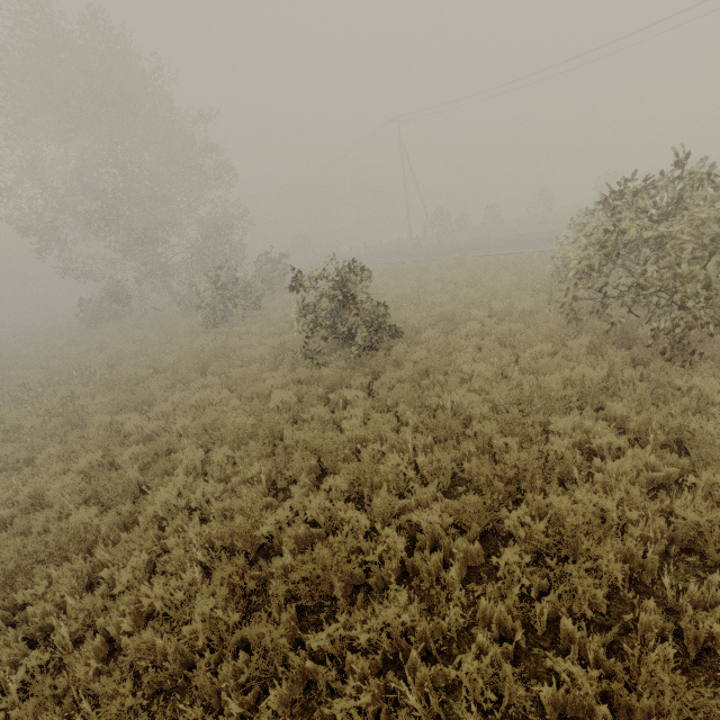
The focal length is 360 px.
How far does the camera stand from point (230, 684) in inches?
130

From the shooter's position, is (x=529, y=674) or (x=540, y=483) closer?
(x=529, y=674)

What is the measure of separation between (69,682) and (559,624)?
200 inches

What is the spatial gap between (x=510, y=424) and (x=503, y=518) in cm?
171

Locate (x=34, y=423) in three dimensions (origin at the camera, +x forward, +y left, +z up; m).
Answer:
(10.41, 9.42, -1.84)

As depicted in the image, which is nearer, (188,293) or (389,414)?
(389,414)

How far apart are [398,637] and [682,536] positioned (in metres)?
3.09

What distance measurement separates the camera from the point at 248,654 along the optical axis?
361 centimetres

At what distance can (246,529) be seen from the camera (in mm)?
4871

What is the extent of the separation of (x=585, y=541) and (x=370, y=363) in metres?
6.34

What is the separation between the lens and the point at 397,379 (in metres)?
8.51

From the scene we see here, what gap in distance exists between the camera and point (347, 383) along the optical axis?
897cm

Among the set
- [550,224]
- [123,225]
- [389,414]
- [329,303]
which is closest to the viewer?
[389,414]

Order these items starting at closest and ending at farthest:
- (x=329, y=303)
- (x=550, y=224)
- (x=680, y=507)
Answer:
(x=680, y=507) < (x=329, y=303) < (x=550, y=224)

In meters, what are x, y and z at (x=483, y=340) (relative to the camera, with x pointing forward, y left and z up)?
(10.31, -3.53, 0.56)

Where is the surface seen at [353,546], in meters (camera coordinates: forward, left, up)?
(4.53, 0.08, -2.34)

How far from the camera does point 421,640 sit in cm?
342

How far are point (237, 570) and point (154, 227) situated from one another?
2623 cm

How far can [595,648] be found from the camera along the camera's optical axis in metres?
3.00

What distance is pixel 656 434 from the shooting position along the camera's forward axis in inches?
200

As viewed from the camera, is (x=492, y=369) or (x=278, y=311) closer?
(x=492, y=369)

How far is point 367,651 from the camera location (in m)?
3.59
